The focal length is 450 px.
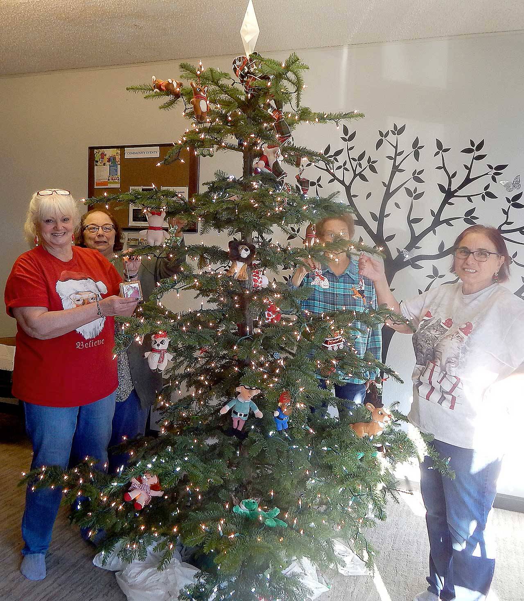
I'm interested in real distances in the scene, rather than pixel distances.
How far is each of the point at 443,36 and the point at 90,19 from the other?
1.91m

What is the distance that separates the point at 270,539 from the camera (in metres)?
1.33

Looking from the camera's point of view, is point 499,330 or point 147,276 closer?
point 499,330

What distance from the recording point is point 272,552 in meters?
1.29

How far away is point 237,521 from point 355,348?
948 mm

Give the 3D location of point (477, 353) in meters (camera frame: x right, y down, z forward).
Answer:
(0.72, 0.18, 1.52)

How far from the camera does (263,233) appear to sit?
152cm

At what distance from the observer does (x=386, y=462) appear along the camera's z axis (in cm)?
150

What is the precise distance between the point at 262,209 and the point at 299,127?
64.6 inches

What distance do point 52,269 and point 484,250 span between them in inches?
61.4

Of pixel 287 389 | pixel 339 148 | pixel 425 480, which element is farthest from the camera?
pixel 339 148

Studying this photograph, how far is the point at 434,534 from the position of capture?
171cm

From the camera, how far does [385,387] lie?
273cm

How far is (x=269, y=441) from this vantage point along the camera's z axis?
1453mm

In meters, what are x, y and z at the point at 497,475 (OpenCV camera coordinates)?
(0.81, 0.60, 1.56)

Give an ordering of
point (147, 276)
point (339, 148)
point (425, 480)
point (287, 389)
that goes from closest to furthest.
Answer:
point (287, 389)
point (425, 480)
point (147, 276)
point (339, 148)

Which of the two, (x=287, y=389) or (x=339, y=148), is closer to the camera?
(x=287, y=389)

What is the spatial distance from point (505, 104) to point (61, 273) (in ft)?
7.71

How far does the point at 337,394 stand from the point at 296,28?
77.4 inches

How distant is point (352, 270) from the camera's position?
2018mm

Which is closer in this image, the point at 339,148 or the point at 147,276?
the point at 147,276

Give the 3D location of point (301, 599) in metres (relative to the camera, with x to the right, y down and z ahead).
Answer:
(0.12, 0.89, 1.35)

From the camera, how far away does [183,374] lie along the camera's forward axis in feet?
5.13
